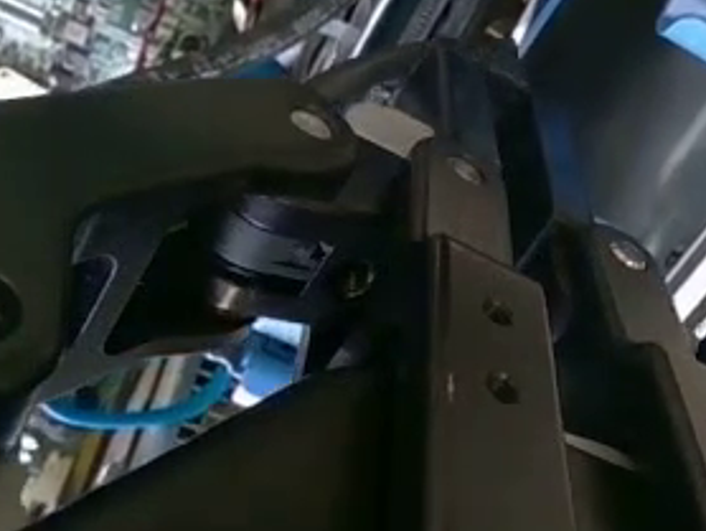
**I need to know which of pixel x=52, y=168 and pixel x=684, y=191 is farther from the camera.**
pixel x=684, y=191

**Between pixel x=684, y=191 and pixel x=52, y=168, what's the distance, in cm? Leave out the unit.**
13.3

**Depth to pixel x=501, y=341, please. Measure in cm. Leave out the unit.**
9.1

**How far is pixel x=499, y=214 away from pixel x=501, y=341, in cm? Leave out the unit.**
3.1

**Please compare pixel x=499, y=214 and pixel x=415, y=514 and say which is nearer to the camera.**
pixel x=415, y=514

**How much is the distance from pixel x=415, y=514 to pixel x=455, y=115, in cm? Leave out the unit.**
7.5

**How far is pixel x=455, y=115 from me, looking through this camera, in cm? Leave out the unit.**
13.6

